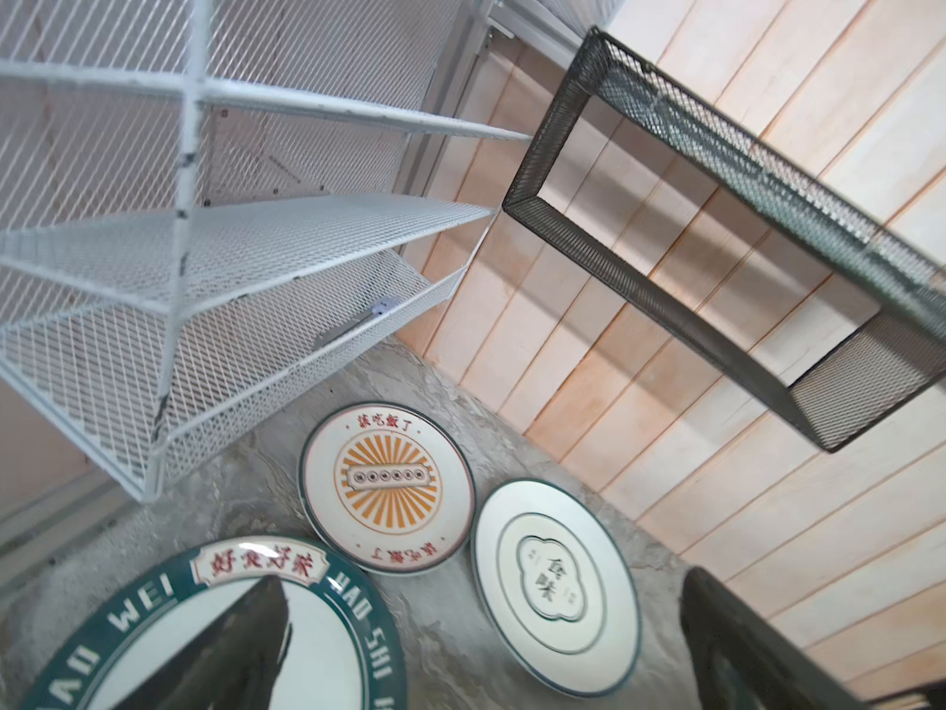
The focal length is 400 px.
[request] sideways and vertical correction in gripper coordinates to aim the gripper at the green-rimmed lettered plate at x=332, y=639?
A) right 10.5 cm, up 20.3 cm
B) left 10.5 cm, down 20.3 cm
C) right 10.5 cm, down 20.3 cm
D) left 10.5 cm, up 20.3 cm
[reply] B
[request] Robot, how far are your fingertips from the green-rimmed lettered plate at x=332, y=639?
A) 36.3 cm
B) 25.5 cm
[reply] B
